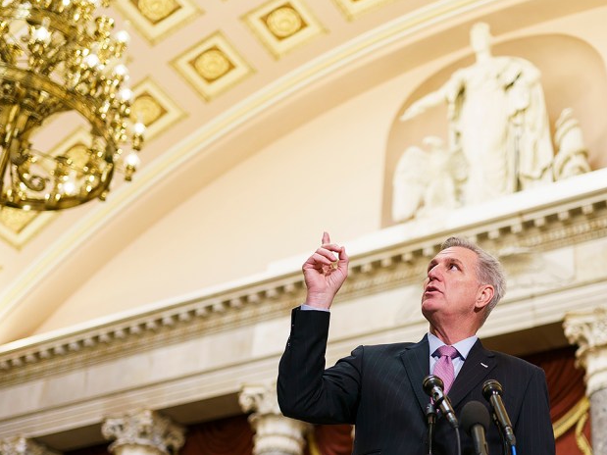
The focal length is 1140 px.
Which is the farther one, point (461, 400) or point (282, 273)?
point (282, 273)

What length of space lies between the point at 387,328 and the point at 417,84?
3.18 meters

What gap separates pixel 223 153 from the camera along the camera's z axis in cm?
1285

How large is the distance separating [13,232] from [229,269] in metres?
2.61

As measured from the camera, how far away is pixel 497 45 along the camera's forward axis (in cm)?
1165

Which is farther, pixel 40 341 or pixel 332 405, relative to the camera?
pixel 40 341

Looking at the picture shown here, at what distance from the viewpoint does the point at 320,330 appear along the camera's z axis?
2.81 meters

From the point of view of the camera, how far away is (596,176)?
964cm

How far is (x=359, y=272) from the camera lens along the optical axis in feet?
34.0

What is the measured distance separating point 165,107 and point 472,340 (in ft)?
32.6

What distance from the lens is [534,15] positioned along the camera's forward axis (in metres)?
11.4

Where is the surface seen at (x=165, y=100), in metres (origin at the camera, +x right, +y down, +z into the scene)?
(-1.51, -1.39, 12.55)

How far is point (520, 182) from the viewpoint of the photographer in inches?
402

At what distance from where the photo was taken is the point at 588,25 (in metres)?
11.1

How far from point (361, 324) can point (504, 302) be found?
1.46 meters

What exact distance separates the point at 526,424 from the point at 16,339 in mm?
10903

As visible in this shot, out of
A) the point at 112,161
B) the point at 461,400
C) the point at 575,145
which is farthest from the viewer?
the point at 575,145

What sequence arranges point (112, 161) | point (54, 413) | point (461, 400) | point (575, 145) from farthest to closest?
point (54, 413), point (575, 145), point (112, 161), point (461, 400)

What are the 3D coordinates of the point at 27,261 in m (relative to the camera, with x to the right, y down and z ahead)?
(-3.13, 0.38, 13.10)

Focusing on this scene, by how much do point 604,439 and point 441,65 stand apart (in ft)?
16.4

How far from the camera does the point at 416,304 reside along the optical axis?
32.8 feet

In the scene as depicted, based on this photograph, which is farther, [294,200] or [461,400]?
[294,200]

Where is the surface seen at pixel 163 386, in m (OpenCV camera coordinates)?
(-1.38, 1.57, 11.30)
